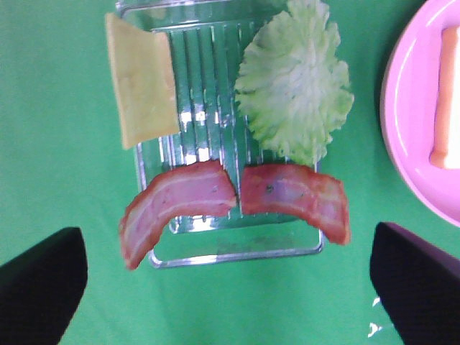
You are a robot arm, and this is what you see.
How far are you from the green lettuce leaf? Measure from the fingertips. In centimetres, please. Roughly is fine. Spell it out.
Seventeen centimetres.

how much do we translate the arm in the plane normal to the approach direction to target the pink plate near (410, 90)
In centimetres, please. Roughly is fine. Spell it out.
Right by fifteen centimetres / up by two centimetres.

